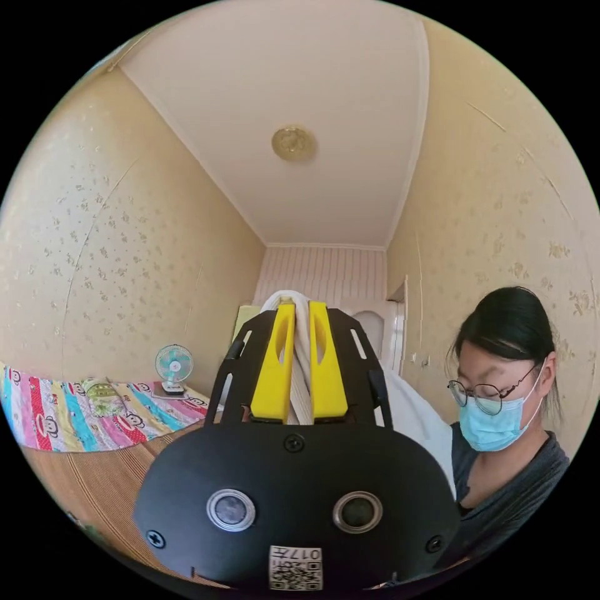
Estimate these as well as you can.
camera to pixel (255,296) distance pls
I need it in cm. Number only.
337.1

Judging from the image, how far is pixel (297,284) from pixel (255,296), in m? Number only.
0.860

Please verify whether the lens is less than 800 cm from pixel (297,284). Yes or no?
Yes.

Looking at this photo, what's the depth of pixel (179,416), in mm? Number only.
1074

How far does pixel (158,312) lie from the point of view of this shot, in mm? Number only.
1567

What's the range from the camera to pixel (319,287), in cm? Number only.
318.0

